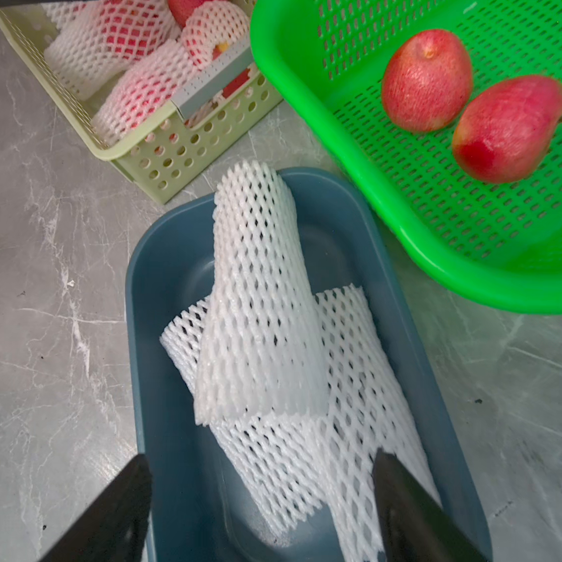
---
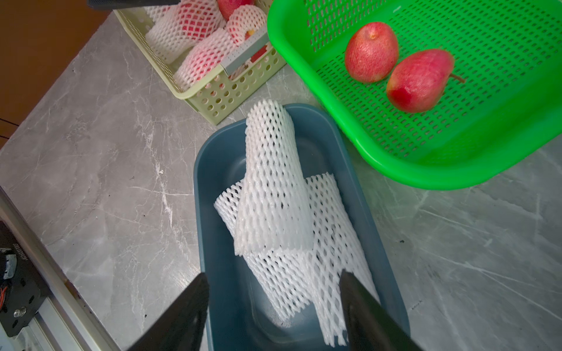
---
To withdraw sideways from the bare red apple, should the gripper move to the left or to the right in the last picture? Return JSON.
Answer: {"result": "left"}
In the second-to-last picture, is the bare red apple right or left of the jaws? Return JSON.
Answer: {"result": "right"}
